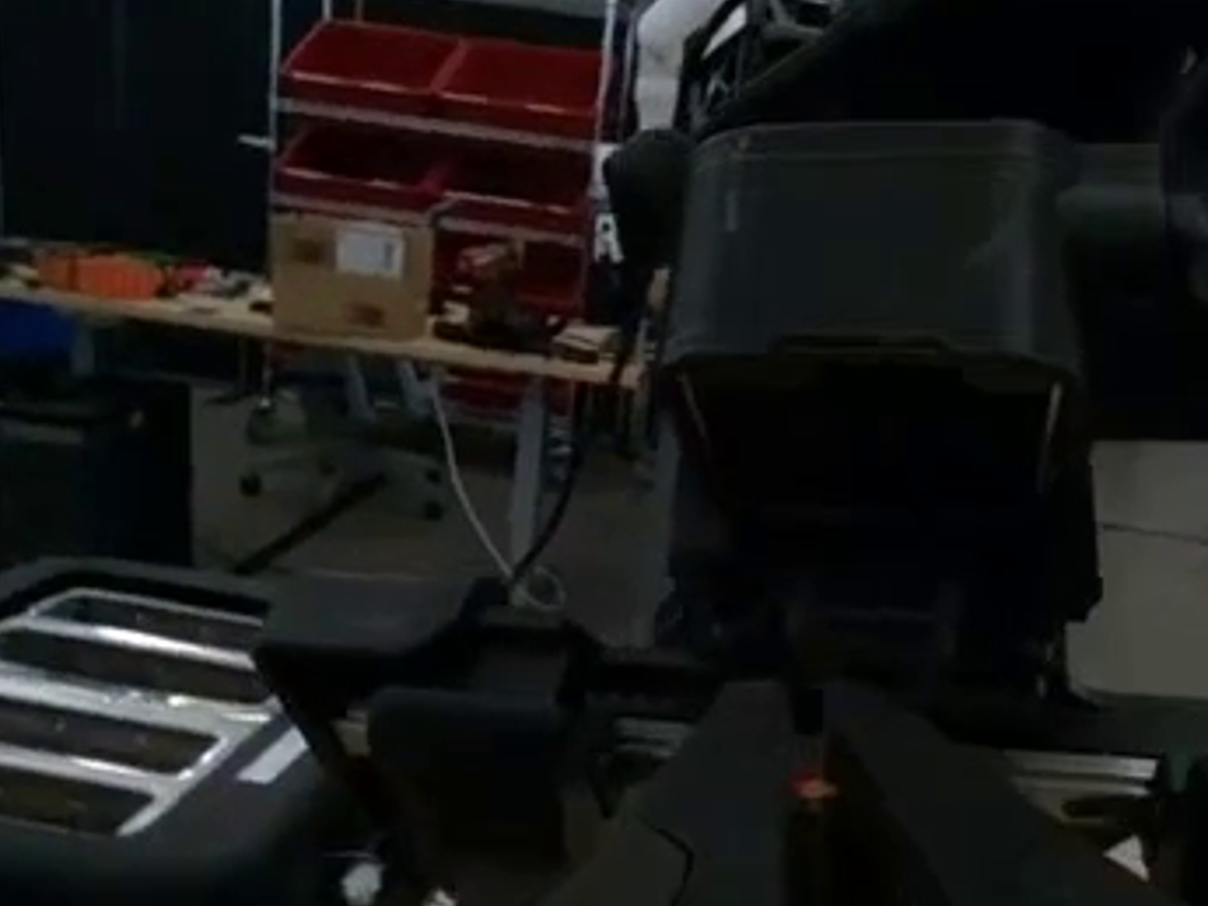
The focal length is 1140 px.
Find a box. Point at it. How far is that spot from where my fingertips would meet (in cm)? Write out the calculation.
Where the fingertips would meet: at (824, 742), depth ≈ 11.0 cm
Box: at (348, 267), depth ≈ 273.1 cm
Forward = object depth - fingertip depth = 273.1 - 11.0 = 262.1 cm
Right of the fingertips ≈ -90.4 cm
Down from the fingertips ≈ -68.9 cm
Straight-line distance = √(forward² + right² + down²) = √(262.1² + (-90.4)² + (-68.9)²) = 285.7 cm
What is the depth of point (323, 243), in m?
2.722
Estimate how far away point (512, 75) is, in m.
4.507
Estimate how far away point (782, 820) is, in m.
0.076
